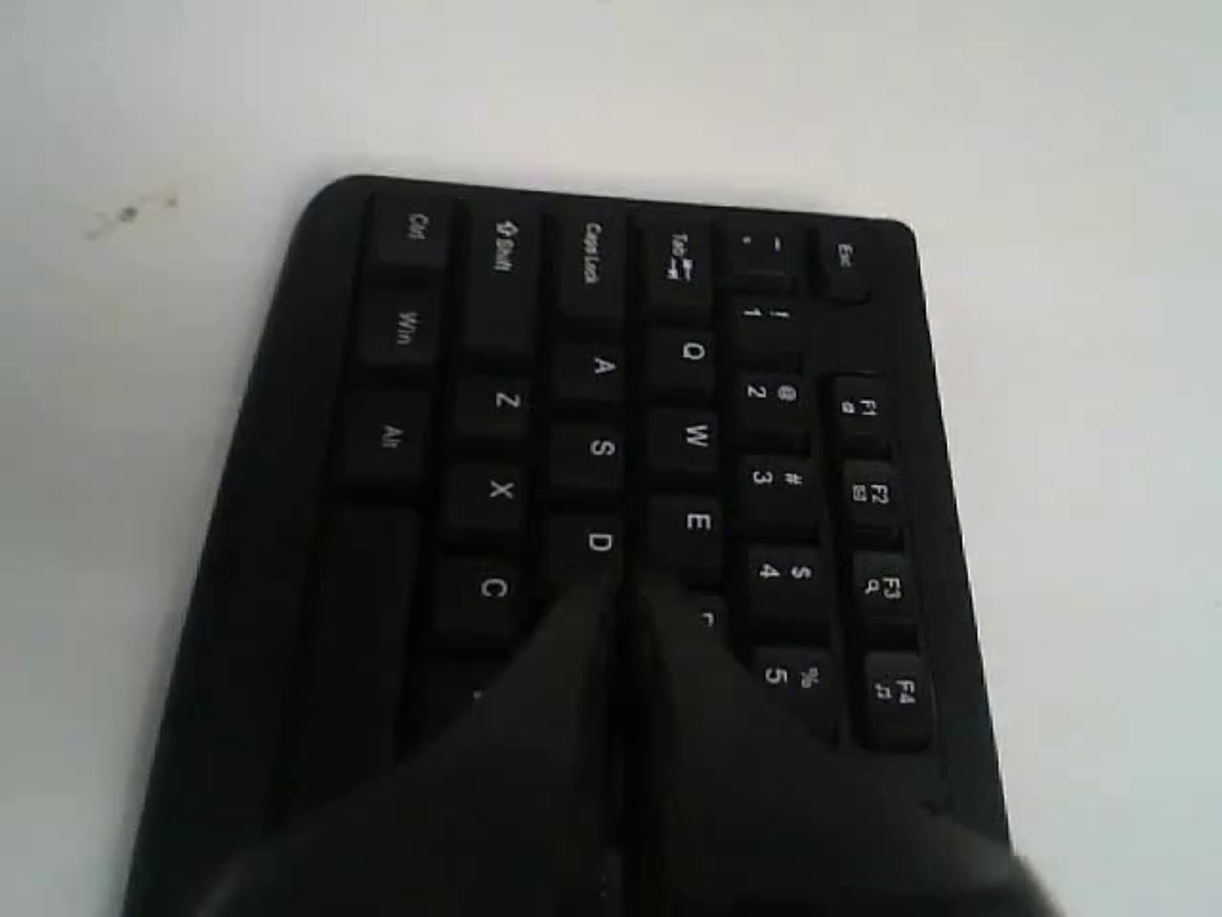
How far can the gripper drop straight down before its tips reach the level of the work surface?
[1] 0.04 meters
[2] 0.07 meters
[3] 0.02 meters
[2]
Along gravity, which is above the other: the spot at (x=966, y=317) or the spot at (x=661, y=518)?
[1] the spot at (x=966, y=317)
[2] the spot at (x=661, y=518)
[2]
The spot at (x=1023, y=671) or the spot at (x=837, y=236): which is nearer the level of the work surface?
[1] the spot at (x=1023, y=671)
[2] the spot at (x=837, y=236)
[1]
